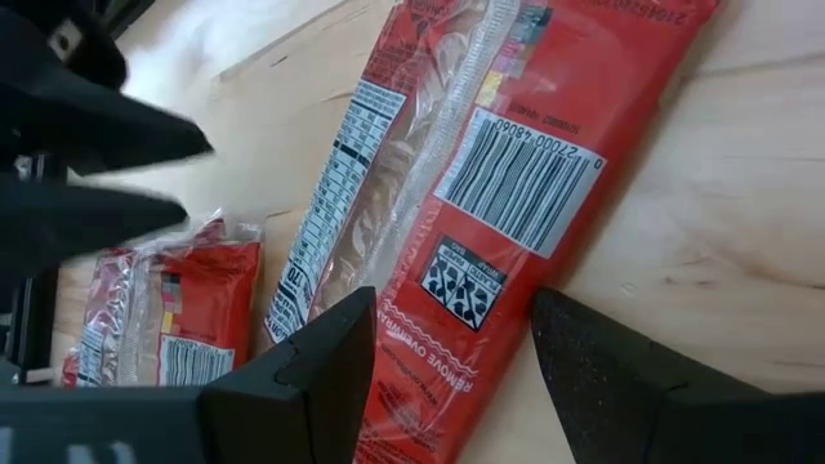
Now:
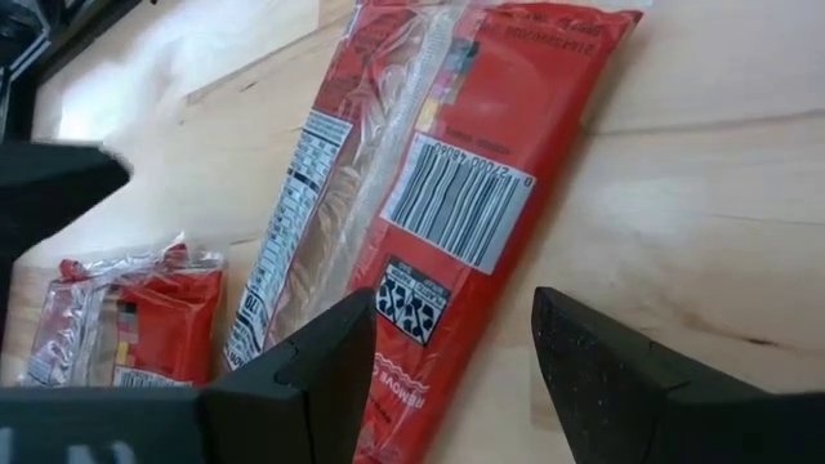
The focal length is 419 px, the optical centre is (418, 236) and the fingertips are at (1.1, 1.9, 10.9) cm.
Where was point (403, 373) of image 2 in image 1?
[453, 356]
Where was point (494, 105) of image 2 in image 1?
[565, 78]
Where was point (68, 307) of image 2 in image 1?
[116, 278]
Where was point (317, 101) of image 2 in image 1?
[367, 70]
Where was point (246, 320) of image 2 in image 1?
[289, 292]
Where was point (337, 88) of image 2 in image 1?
[389, 57]
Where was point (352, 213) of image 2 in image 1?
[404, 189]
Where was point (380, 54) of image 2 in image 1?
[439, 22]
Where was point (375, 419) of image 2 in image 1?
[421, 400]
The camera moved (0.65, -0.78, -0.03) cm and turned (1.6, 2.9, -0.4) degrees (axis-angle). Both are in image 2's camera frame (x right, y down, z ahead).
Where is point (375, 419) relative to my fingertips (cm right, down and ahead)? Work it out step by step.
In image 1: (421, 400)
Lens distortion: small
Corrected for the turn = (421, 400) rotated by (-1.6, -2.9, 0.4) degrees = (398, 414)
Disparity in x = 398 - 375 = 23 px
Pixels from centre = 398 - 418 = -20 px
Depth = (focal length * move right - pixels from centre * move ahead) / disparity = (419 * 0.65 - (-20) * (-0.03)) / 23 = (272.35 - 0.6) / 23 = 271.75 / 23 = 11.8 cm
Right of the camera = (x - centre x) * depth / focal length = (375 - 418) * 11.8 / 419 = -1.2 cm
Down from the camera = (y - centre y) * depth / focal length = (419 - 236) * 11.8 / 419 = 5.2 cm
Offset = (right, down, depth) - fingertips = (-1.2, 5.2, 11.8) - (1.1, 1.9, 10.9) = (-2.3, 3.3, 0.9) cm
Is that point where the fingertips would close? no
